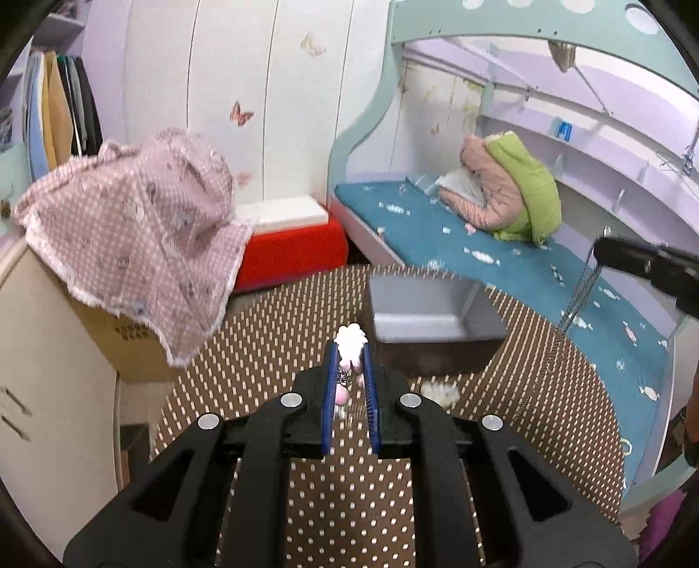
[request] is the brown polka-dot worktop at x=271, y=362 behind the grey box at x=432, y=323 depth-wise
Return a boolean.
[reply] False
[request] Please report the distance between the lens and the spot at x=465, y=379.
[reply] About 26.8 cm
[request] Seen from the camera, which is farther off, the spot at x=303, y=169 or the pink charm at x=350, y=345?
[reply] The spot at x=303, y=169
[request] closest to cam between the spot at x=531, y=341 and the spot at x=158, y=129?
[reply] The spot at x=531, y=341
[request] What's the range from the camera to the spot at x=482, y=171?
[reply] About 120.6 cm
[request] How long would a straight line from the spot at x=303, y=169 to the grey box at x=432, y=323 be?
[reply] About 130.2 cm
